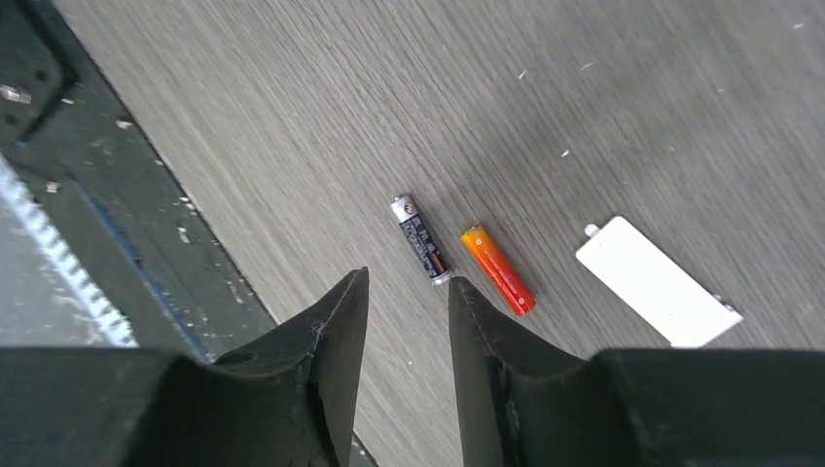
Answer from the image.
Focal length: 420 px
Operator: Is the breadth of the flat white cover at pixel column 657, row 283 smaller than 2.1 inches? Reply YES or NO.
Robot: YES
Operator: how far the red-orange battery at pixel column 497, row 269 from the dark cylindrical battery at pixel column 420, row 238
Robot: 1.4 inches
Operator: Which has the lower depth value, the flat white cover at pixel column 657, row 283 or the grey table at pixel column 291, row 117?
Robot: the flat white cover
